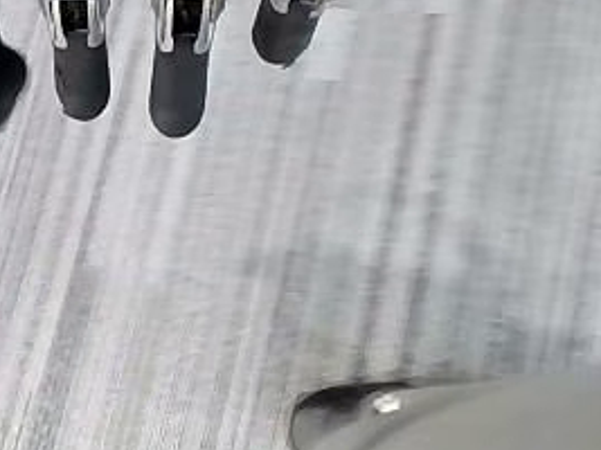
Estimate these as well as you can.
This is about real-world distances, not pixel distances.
Could you work out the distance between pixel (368, 88) and pixel (174, 239)?
Answer:
About 217 millimeters
Where along the depth axis is pixel (280, 394), counting from the camera?
Answer:
About 597 millimeters
Roughly how far is pixel (23, 250) from pixel (140, 392) in the actual scene?
Answer:
About 184 millimeters
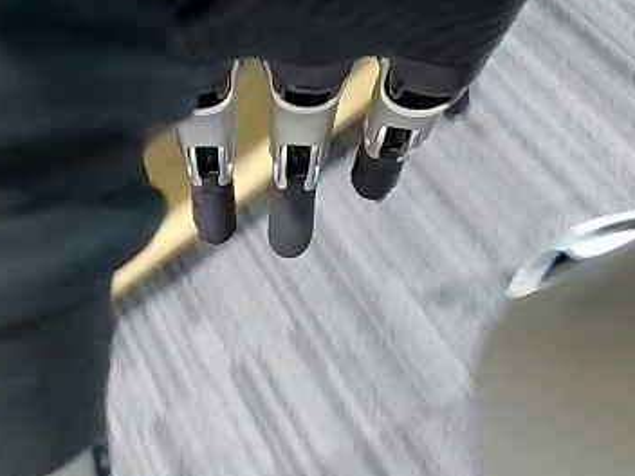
Could you work out the distance between pixel (487, 193) and pixel (219, 426)?
Answer:
About 399 millimeters
Where along the depth axis is pixel (543, 53), counting from the camera?
Answer:
About 622 millimeters
Roughly how far is pixel (623, 199) from pixel (414, 51) in the actual scene?
Answer:
About 551 millimeters
